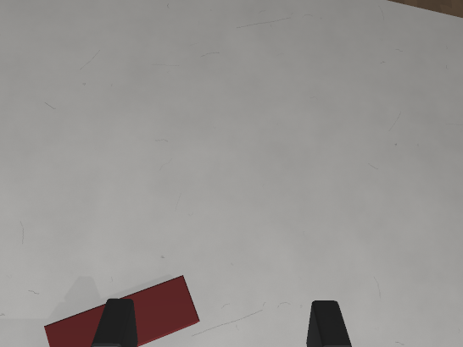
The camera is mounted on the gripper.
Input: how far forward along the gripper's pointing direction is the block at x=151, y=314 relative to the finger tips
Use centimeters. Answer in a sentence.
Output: Along where the gripper points, the separation between its tips and the block at x=151, y=314 is 17.0 cm.
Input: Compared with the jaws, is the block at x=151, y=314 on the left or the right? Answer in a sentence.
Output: In this image, the block at x=151, y=314 sits on the gripper's left.
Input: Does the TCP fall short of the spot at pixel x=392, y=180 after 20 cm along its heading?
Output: Yes.
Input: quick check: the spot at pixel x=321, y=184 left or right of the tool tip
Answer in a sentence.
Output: To grasp the spot at pixel x=321, y=184, the jaws have to slide right.
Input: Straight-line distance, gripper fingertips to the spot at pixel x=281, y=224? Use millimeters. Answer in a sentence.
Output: The separation between the fingertips and the spot at pixel x=281, y=224 measures 310 mm.
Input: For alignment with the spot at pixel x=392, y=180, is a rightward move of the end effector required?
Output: Yes.
